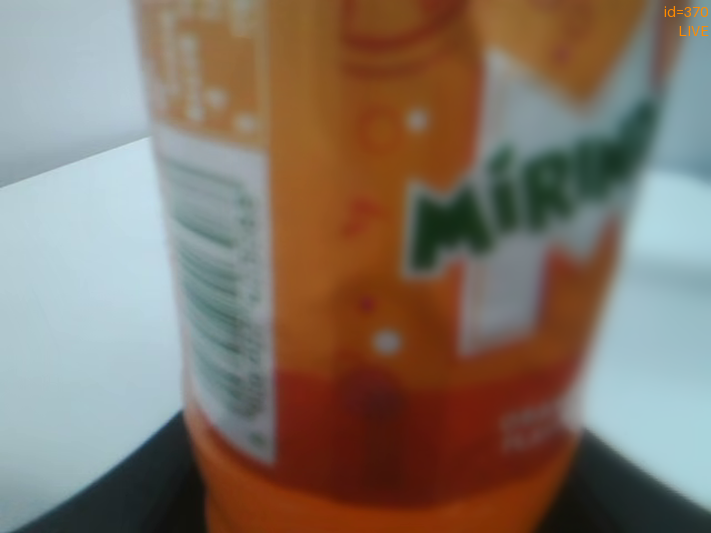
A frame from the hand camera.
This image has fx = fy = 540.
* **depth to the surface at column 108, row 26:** 51.7 centimeters
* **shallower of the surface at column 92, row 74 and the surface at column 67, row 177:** the surface at column 67, row 177
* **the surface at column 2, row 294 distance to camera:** 27.8 centimeters
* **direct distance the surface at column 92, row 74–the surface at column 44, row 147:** 8.2 centimeters
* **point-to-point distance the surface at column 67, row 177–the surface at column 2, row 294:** 14.4 centimeters
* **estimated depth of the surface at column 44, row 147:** 48.9 centimeters
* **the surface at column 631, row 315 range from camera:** 26.1 centimeters
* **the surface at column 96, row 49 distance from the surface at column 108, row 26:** 2.7 centimeters
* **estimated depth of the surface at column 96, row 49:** 51.0 centimeters
